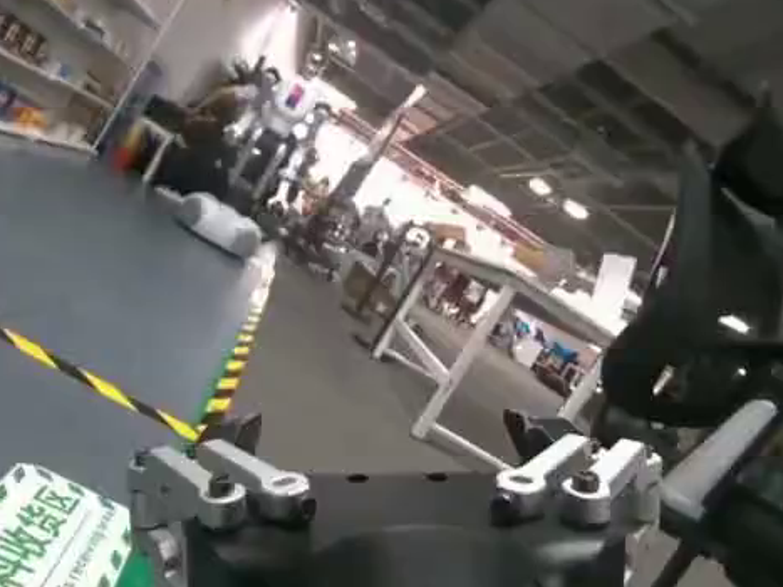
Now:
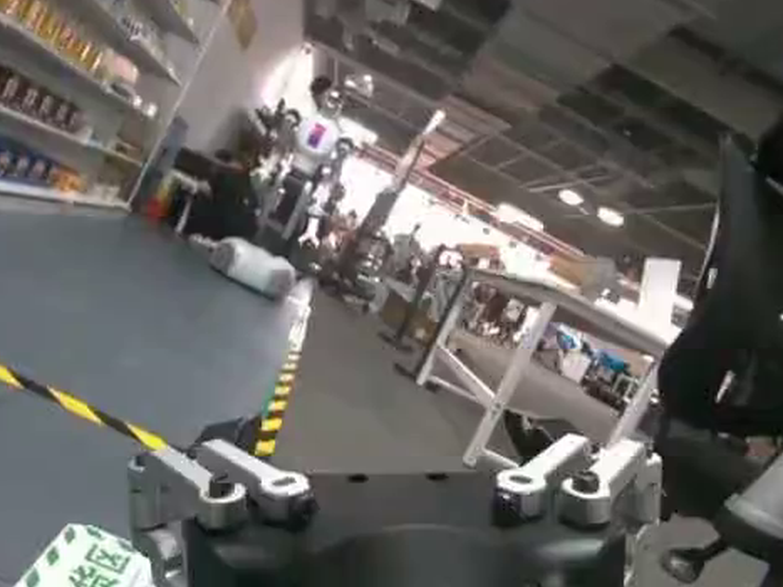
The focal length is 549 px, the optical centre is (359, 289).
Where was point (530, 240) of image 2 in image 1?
[496, 225]
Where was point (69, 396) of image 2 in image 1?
[24, 338]
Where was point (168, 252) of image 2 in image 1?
[132, 201]
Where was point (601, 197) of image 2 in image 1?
[568, 189]
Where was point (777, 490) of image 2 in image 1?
[694, 476]
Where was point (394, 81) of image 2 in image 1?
[378, 50]
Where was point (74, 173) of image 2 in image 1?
[38, 109]
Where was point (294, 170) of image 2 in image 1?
[268, 130]
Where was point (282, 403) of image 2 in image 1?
[240, 363]
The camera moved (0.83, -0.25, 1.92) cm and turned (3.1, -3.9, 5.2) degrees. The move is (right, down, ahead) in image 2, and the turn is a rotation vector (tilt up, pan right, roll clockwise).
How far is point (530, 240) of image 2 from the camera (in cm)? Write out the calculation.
Same point in image 1: (496, 225)
Lens distortion: small
Corrected for the turn = (496, 225) rotated by (-3.1, 3.9, -5.2) degrees = (530, 240)
Shift in x = 530 - 530 = 0 px, too small to triangulate
Depth by eye ≈ 667.9 cm
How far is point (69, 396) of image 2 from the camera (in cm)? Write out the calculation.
Same point in image 1: (24, 338)
Lens distortion: small
Corrected for the turn = (24, 338) rotated by (-3.1, 3.9, -5.2) degrees = (78, 393)
Shift in x = 78 - 69 = 9 px, too small to triangulate
Depth by eye ≈ 129.6 cm
